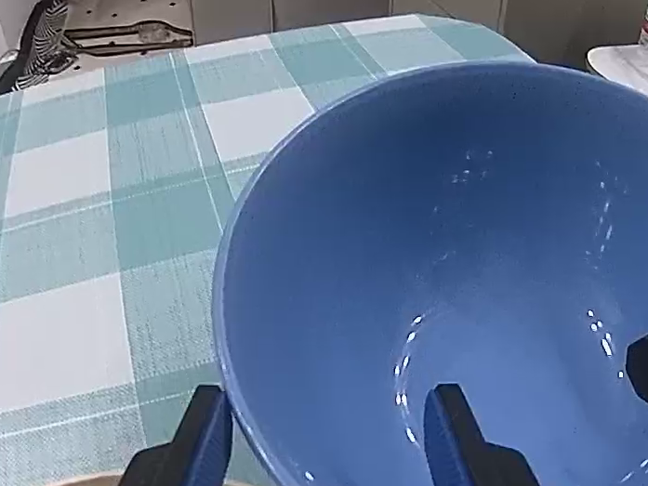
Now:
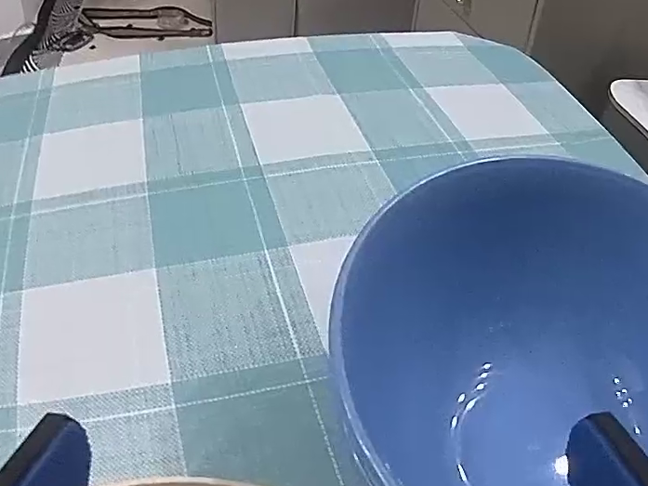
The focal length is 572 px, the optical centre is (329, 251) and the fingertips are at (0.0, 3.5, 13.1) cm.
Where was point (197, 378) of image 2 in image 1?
[159, 375]
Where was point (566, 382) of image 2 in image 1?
[527, 317]
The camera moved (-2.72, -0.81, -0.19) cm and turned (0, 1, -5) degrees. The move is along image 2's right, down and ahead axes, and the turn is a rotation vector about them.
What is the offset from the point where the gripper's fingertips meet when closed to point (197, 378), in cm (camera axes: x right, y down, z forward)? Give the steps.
Same point in image 1: (159, 375)
Lens distortion: too large to triangulate
Depth ≈ 25.3 cm
Right of the camera ≈ -6.0 cm
Down from the camera ≈ 5.9 cm
From the fingertips = (right, down, depth) − fingertips = (-6.0, 5.9, 25.3) − (0.0, 3.5, 13.1) = (-6.0, 2.4, 12.2) cm
Would the fingertips close on that exact spot? no
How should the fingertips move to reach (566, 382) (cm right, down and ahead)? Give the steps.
Same point in image 1: (527, 317)
Lens distortion: too large to triangulate
Depth ≈ 21.7 cm
Right of the camera ≈ 9.8 cm
Down from the camera ≈ 5.4 cm
From the fingertips = (right, down, depth) − fingertips = (9.8, 5.4, 21.7) − (0.0, 3.5, 13.1) = (9.8, 1.9, 8.6) cm
Would the fingertips close on that exact spot? no
